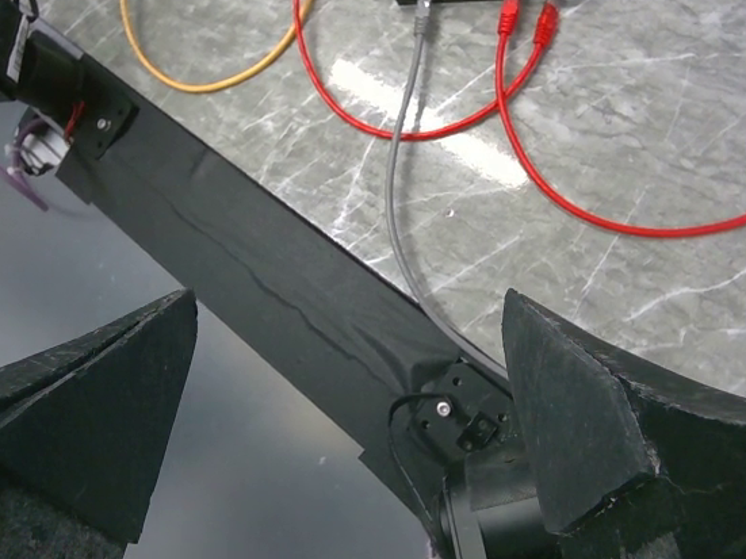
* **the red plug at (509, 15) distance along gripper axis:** 32 cm.
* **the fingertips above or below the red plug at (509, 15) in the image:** Below.
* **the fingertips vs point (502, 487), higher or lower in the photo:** Higher.
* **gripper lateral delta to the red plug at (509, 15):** Right 12 cm.
